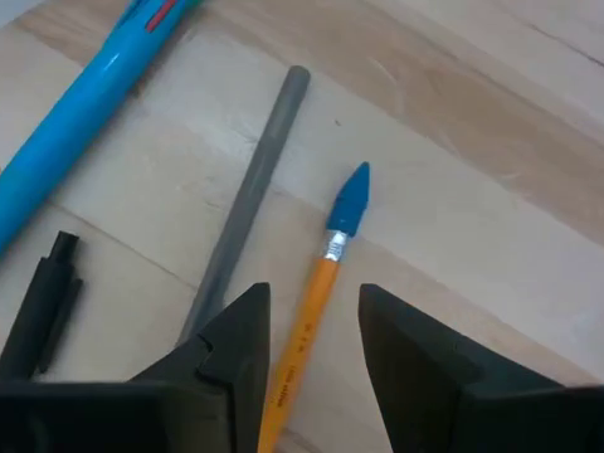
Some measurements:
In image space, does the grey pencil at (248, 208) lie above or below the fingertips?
Above
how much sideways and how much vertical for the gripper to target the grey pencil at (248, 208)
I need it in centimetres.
2.0cm left, then 1.4cm up
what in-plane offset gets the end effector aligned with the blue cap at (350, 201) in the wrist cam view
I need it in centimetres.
1.4cm right, then 1.6cm up
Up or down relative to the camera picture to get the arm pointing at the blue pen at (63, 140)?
Up
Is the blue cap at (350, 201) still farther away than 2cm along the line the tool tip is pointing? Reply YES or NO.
YES
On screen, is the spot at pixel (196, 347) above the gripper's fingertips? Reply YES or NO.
NO
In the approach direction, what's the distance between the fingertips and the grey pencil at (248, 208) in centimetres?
3.6cm
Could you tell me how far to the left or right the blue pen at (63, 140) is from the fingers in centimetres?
7.7cm left
